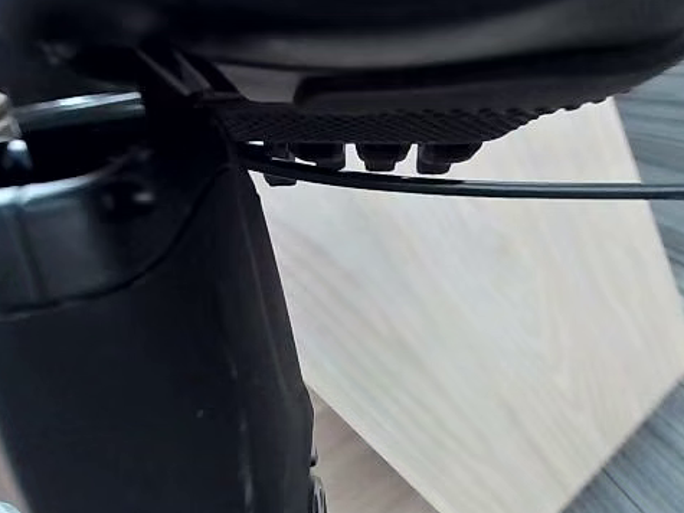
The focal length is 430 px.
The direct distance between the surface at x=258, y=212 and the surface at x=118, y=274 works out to 2.6 cm.
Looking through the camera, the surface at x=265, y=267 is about 6.9 cm away.
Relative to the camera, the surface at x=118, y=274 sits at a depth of 4.8 cm.
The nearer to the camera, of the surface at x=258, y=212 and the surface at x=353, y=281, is the surface at x=258, y=212.
